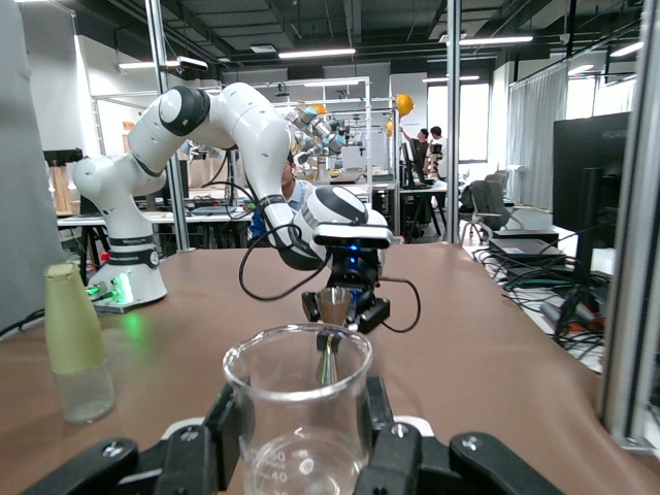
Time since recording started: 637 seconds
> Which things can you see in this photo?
I can see a white robot arm, a clear glass beaker, a metal jigger, a bottle with a yellow-green top, a brown-covered table, monitors, chairs, cables and a few people in the background.
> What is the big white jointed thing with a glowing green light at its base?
It is a robot arm.
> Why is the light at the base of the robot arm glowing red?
The light glowing at the arm's base is actually green, and the photo doesn't show why it is on.
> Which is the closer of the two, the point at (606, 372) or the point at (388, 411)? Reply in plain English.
Of the point at (606, 372) and the point at (388, 411), the shallower in depth is the point at (388, 411).
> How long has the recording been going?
The recording has been going for 637 seconds.
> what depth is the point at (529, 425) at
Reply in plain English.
Relative to the camera, the point at (529, 425) sits at a depth of 21.3 in.
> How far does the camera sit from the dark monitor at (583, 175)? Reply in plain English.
Measured from the camera, the dark monitor at (583, 175) is 38.2 in away.
